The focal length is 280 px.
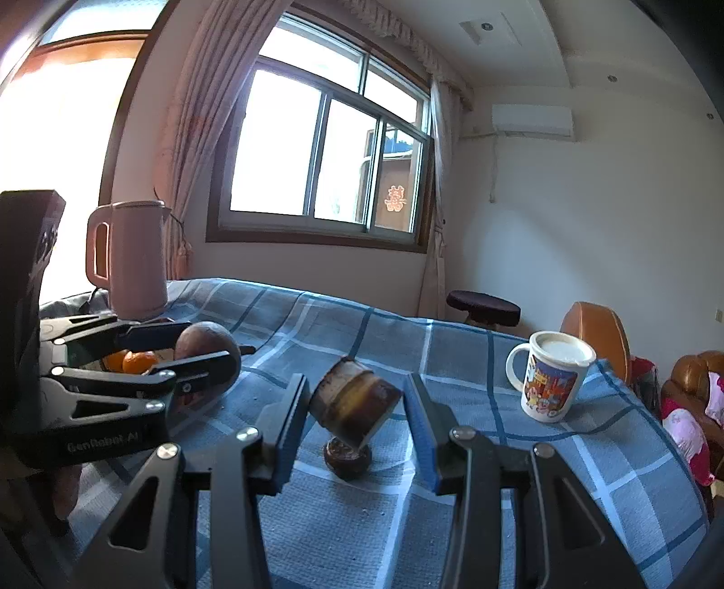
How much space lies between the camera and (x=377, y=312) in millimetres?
465

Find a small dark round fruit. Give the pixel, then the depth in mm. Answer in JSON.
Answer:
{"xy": [347, 459], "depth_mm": 191}

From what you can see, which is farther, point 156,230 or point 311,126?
point 311,126

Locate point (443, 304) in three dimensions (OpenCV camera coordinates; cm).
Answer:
(84.7, -4.9, 251.0)

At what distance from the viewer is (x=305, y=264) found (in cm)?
159.5

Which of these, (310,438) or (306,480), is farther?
(310,438)

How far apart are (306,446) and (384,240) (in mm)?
1940

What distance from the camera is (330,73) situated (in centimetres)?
135.1

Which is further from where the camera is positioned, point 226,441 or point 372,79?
point 372,79

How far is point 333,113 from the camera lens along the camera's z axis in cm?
148.5

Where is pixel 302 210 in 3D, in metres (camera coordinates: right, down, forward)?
(-0.312, -0.600, 1.589)

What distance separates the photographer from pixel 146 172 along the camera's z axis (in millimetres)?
825

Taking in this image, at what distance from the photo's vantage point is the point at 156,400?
88 mm

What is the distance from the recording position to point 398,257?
2201 mm

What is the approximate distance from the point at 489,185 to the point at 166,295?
2.63 m

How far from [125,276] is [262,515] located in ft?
1.63

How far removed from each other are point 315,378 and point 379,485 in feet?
0.58

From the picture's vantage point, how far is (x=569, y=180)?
5.285 ft
